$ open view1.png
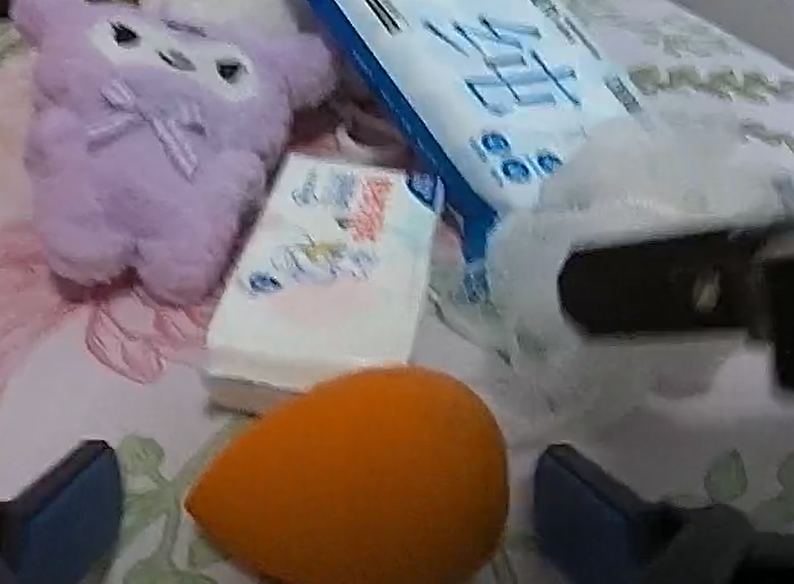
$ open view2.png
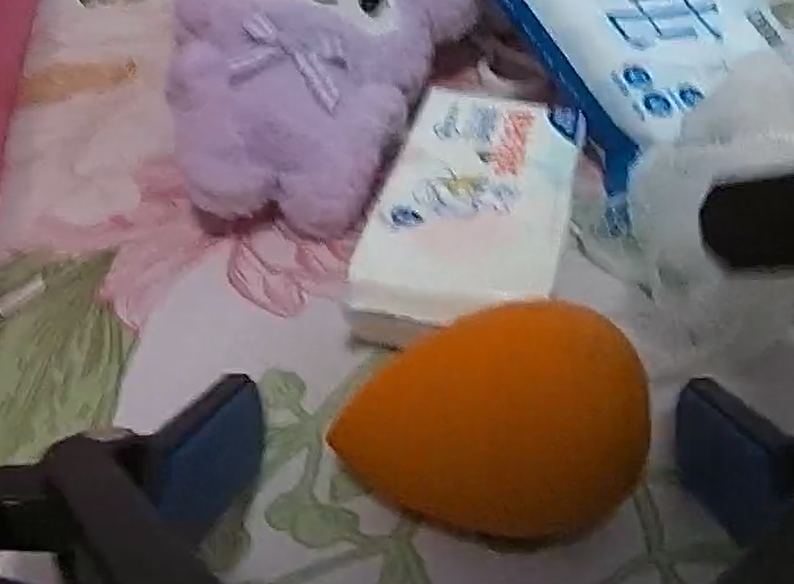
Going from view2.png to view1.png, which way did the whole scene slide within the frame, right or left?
left
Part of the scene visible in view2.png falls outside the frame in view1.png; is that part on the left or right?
left
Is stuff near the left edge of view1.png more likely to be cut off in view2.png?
no
